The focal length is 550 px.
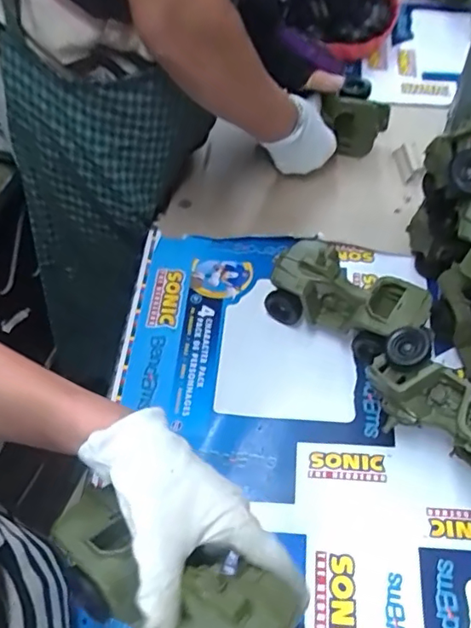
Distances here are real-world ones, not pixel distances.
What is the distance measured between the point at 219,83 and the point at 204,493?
404 mm

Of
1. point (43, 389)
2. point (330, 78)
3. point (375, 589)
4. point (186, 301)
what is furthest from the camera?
point (330, 78)

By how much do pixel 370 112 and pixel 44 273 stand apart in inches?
20.67

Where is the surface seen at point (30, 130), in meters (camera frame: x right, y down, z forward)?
(-0.231, -0.201, 0.681)

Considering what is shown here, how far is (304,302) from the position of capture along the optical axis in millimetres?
607

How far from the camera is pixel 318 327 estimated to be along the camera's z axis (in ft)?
2.07

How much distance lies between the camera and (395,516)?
50.2 centimetres

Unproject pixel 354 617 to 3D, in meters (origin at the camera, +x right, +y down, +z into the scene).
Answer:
(0.106, 0.270, 0.447)

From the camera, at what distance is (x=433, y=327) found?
1.964 feet

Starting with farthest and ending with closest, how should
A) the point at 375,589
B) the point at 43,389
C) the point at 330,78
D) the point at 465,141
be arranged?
1. the point at 330,78
2. the point at 465,141
3. the point at 375,589
4. the point at 43,389

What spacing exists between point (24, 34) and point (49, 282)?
14.82 inches

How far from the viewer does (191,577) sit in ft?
1.04

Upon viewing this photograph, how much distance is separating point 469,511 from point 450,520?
0.02 m

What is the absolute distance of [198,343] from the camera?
642 mm

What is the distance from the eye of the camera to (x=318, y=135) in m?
0.76

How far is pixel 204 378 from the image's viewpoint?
24.11 inches

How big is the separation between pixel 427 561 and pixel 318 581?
0.10 meters

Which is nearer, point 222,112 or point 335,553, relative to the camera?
point 335,553

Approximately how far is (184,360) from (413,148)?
0.44 meters

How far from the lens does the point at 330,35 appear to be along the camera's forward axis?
955 mm

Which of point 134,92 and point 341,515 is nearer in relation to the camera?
point 341,515

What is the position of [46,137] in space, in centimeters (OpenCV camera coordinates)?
(-21.1, -19.1, 67.3)

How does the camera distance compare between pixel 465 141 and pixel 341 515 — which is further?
pixel 465 141
